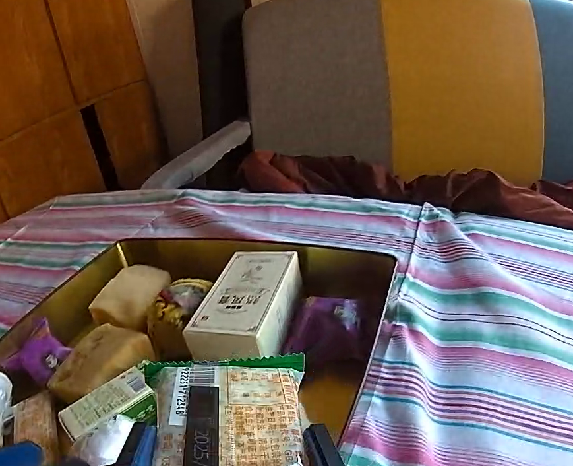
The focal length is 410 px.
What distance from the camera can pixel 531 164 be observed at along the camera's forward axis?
825 mm

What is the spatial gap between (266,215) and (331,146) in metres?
0.571

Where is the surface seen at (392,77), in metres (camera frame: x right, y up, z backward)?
(0.257, 0.378, -0.898)

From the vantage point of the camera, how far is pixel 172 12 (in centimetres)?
124.6

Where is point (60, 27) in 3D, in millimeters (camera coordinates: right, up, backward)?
(-631, 670, -980)

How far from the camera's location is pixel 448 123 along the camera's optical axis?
87.7 cm

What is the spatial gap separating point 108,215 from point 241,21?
0.784 m

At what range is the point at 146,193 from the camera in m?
0.639

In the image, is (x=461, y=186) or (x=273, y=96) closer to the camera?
(x=461, y=186)

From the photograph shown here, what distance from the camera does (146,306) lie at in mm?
308

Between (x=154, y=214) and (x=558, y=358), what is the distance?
20.28 inches

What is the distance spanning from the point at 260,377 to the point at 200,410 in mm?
27

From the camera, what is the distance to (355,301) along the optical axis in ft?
0.889

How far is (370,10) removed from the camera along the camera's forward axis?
0.875m

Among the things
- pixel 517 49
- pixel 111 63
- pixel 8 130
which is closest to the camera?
pixel 517 49

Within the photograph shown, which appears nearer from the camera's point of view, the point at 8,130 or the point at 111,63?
the point at 8,130

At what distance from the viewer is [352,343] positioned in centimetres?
24.7

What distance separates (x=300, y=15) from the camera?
0.946 metres

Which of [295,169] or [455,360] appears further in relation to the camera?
[295,169]

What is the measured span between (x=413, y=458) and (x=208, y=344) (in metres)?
0.141

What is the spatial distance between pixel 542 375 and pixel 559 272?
0.154 metres

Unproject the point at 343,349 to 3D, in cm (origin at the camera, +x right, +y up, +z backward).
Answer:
(3.7, -7.3, -25.0)

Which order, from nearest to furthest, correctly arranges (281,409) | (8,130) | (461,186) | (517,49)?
(281,409)
(461,186)
(517,49)
(8,130)
